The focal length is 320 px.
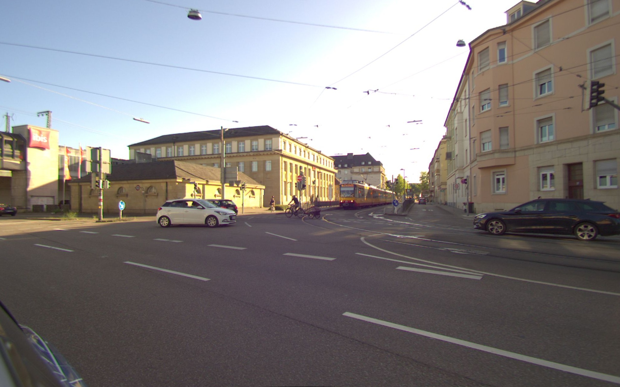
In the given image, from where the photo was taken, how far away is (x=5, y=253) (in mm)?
9105

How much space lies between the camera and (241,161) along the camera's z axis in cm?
6120

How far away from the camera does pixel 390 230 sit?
1412 centimetres

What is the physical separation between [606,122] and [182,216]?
25096 mm

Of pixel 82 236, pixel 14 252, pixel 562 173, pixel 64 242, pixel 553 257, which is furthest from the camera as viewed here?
pixel 562 173

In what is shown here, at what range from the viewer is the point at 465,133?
37179 millimetres

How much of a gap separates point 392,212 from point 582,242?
71.3ft

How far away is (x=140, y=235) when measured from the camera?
13.0 meters

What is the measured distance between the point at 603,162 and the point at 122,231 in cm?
2741

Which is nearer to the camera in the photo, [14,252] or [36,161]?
[14,252]

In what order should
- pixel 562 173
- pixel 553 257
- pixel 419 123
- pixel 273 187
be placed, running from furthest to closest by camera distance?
pixel 273 187 → pixel 562 173 → pixel 419 123 → pixel 553 257

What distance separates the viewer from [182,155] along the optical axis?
66.0 metres

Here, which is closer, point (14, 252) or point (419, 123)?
point (14, 252)

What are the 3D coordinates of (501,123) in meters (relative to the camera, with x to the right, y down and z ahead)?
(15.67, -5.37, 25.66)

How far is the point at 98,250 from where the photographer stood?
9385mm

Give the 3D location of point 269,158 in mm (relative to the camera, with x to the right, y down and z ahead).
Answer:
(-6624, -6067, 59260)

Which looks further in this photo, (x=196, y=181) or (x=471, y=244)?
(x=196, y=181)

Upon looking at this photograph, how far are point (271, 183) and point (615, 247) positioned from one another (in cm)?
5229

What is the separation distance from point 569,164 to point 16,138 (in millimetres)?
59210

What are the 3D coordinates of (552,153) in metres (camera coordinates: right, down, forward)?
(17.14, -2.59, 22.30)

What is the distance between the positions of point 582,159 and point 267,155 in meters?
46.1

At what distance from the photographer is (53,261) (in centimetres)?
772

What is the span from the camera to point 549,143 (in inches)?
883
